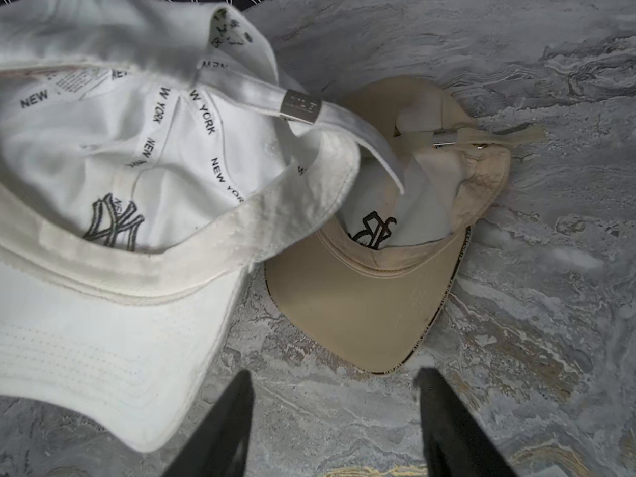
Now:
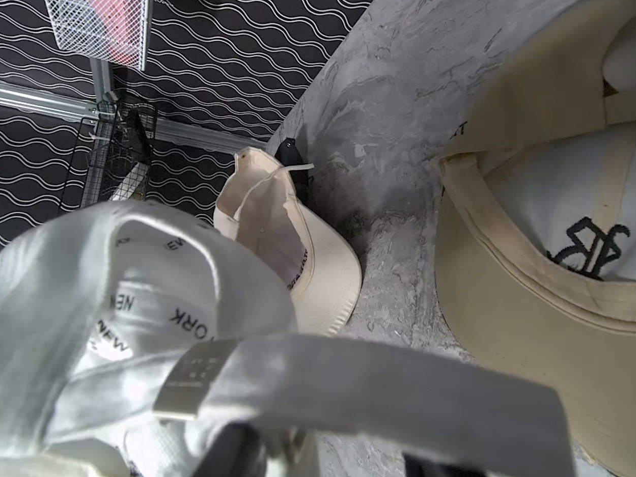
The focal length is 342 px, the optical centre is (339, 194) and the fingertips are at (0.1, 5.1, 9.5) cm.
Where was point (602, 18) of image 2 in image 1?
[397, 93]
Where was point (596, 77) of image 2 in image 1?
[392, 124]
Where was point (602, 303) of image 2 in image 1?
[379, 262]
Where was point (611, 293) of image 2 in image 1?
[385, 255]
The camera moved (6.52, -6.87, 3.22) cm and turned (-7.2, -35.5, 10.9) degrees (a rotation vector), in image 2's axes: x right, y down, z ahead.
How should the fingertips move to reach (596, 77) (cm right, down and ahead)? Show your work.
Same point in image 1: (392, 124)
Lens distortion: small
Corrected for the turn = (392, 124) rotated by (7.2, 35.5, -10.9) degrees = (652, 2)
Parallax in y = 2 - 77 = -75 px
Pixels from centre = 2 - 194 = -192 px
Depth = (focal length × move down - pixels from centre × move ahead) / parallax = (342 × (-6.87) - (-192) × 3.22) / (-75) = (-2349.54 - (-618.24)) / (-75) = -1731.3 / (-75) = 23.1 cm
Right of the camera ≈ 17.5 cm
Down from the camera ≈ -7.4 cm
From the fingertips = (right, down, depth) - fingertips = (17.5, -7.4, 23.1) - (0.1, 5.1, 9.5) = (17.4, -12.5, 13.6) cm
Between the fingers? no
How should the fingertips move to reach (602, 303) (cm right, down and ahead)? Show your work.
Same point in image 1: (379, 262)
Lens distortion: small
Corrected for the turn = (379, 262) rotated by (7.2, 35.5, -10.9) degrees = (658, 196)
Parallax in y = 196 - 303 = -107 px
Pixels from centre = 196 - 194 = 2 px
Depth = (focal length × move down - pixels from centre × move ahead) / parallax = (342 × (-6.87) - 2 × 3.22) / (-107) = (-2349.54 - 6.44) / (-107) = -2355.98 / (-107) = 22.0 cm
Right of the camera ≈ 17.0 cm
Down from the camera ≈ 6.6 cm
From the fingertips = (right, down, depth) - fingertips = (17.0, 6.6, 22.0) - (0.1, 5.1, 9.5) = (16.9, 1.5, 12.5) cm
Between the fingers? no
